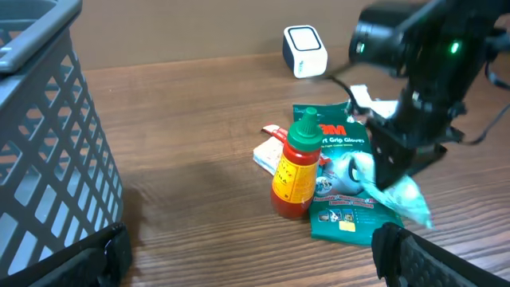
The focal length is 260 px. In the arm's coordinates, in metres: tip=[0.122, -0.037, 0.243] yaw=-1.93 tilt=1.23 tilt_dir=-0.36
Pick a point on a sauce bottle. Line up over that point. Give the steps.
Sauce bottle: pixel (296, 172)
Where the gripper would land: below the image
Gap right in the image ≈ 0.052 m
Gap up in the image ≈ 0.155 m
Image right, in the arm's axes = (cos(yaw), sin(yaw)) = (cos(-1.93), sin(-1.93)) = (-0.352, -0.936)
Image up, in the arm's axes = (-sin(yaw), cos(yaw)) = (0.936, -0.352)
Move = gap right × image right + gap up × image up = 0.052 × (-0.352, -0.936) + 0.155 × (0.936, -0.352) = (0.127, -0.103) m
Target = tip + move = (0.122, -0.037) + (0.127, -0.103) = (0.249, -0.140) m
Distance to move = √(0.127² + (-0.103)²) = 0.164 m
Lined up to begin with (within 0.02 m)? 0.164 ≥ 0.02, so no
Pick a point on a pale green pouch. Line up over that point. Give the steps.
Pale green pouch: pixel (402, 198)
Where the gripper would land: below the image
Gap right in the image ≈ 0.197 m
Gap up in the image ≈ 0.146 m
Image right, in the arm's axes = (cos(yaw), sin(yaw)) = (cos(-1.93), sin(-1.93)) = (-0.352, -0.936)
Image up, in the arm's axes = (-sin(yaw), cos(yaw)) = (0.936, -0.352)
Move = gap right × image right + gap up × image up = 0.197 × (-0.352, -0.936) + 0.146 × (0.936, -0.352) = (0.067, -0.236) m
Target = tip + move = (0.122, -0.037) + (0.067, -0.236) = (0.189, -0.273) m
Distance to move = √(0.067² + (-0.236)²) = 0.245 m
Lined up to begin with (within 0.02 m)? 0.245 ≥ 0.02, so no
